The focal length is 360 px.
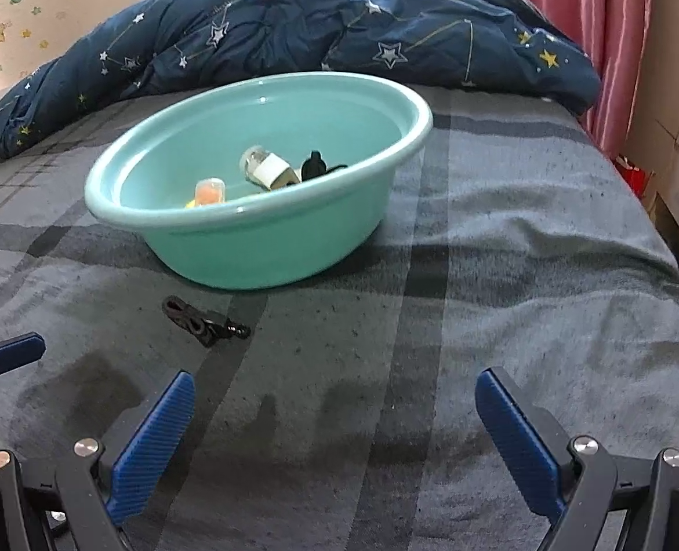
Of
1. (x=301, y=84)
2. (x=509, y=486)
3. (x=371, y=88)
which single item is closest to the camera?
(x=509, y=486)

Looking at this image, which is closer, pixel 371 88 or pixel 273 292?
pixel 273 292

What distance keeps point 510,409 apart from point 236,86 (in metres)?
0.38

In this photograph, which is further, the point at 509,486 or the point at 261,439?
the point at 261,439

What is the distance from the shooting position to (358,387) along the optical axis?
0.19 metres

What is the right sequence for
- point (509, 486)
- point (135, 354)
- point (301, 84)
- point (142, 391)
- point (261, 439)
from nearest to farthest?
1. point (509, 486)
2. point (261, 439)
3. point (142, 391)
4. point (135, 354)
5. point (301, 84)

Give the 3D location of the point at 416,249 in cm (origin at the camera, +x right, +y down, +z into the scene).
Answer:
(5.7, -1.9, 25.9)

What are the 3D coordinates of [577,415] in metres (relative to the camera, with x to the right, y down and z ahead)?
(0.128, 0.075, 0.149)

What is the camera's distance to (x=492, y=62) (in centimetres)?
46.5

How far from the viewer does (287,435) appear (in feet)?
0.56

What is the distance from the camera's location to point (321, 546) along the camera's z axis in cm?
12.7

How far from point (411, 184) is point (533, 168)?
146 mm

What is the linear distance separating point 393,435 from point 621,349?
0.15 metres

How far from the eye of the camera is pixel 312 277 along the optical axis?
0.25 meters

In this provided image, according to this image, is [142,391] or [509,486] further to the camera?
[142,391]

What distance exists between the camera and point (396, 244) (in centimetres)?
26.6

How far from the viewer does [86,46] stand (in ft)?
1.80

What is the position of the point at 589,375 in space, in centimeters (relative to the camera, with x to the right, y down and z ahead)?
(14.4, 5.8, 16.2)

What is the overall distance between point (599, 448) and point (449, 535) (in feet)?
0.32

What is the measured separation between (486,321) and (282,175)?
20.7 cm

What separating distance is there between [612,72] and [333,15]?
2.746ft

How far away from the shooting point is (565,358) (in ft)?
0.57

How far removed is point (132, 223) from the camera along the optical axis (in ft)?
0.52
